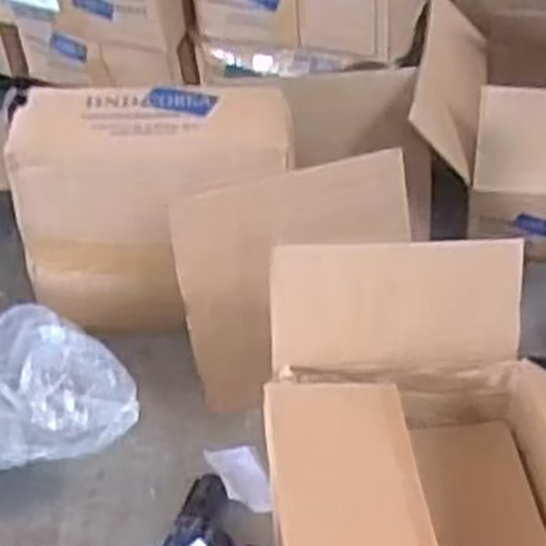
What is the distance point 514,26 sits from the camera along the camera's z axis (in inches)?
59.08

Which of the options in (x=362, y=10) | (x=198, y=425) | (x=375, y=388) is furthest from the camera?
(x=362, y=10)

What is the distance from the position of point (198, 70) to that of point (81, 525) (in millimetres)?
722

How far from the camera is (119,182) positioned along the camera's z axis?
1.138 meters

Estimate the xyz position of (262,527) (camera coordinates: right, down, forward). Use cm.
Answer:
(-1.2, 26.4, 99.1)

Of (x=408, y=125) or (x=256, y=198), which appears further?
(x=408, y=125)

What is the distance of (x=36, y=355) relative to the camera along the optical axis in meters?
1.080

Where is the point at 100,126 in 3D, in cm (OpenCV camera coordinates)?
(-19.5, -16.5, 115.1)

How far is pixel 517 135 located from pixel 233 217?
427 mm

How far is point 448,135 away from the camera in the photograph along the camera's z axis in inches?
53.13

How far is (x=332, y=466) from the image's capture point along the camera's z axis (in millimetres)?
908

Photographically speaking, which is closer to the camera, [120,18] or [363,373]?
[363,373]

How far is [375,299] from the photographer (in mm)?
1019

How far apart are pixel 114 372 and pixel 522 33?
2.799ft

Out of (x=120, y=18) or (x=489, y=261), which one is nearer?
(x=489, y=261)

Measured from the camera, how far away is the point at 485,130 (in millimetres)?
1316

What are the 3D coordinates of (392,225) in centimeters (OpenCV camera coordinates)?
(14.5, -5.8, 118.5)

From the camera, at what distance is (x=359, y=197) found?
1175 millimetres

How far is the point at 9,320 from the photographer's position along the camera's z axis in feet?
3.596

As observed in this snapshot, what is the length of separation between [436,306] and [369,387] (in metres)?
0.116

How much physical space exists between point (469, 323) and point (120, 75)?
2.373 ft

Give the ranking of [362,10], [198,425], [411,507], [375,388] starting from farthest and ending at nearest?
[362,10]
[198,425]
[375,388]
[411,507]

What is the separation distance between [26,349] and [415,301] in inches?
16.91
